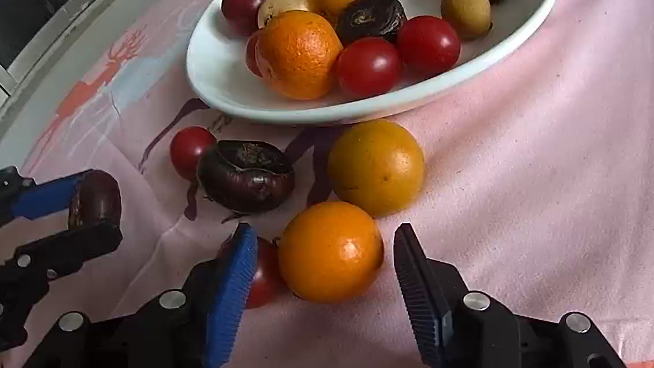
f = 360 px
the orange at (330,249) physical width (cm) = 3.6
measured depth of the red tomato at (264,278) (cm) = 12.7
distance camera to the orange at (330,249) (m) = 0.108
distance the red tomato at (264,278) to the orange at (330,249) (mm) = 36
